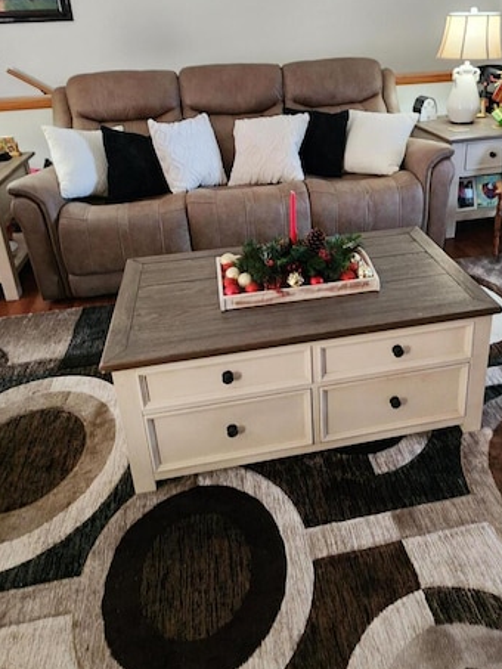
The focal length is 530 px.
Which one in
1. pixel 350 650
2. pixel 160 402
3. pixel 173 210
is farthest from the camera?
pixel 173 210

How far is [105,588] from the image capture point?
1505 millimetres

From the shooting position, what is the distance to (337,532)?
1548mm

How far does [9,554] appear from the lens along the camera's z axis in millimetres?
1620

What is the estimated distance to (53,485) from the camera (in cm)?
179

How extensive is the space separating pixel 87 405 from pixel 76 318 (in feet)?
2.16

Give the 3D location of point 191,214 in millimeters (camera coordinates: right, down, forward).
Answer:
(-290, -603, 2598)

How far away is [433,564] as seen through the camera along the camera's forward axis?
1443 millimetres

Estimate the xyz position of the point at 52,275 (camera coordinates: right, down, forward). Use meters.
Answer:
(-0.94, -0.31, 2.65)

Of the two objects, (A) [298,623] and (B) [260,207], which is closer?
(A) [298,623]

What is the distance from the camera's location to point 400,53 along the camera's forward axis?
376 cm

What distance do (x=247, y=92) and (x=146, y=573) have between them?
2394 millimetres

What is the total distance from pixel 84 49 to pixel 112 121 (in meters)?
1.15

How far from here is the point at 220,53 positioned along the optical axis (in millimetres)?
3653

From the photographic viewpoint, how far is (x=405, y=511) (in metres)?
1.57

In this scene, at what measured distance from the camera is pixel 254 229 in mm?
2623

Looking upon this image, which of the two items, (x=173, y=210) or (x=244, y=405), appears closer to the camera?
(x=244, y=405)

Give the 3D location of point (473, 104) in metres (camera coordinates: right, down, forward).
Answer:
(1.37, -1.42, 2.96)

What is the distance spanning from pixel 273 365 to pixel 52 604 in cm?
76

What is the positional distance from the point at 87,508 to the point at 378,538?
2.68 feet

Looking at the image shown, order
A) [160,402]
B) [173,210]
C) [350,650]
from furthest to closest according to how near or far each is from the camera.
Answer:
[173,210] > [160,402] > [350,650]

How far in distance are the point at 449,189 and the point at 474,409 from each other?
55.7 inches
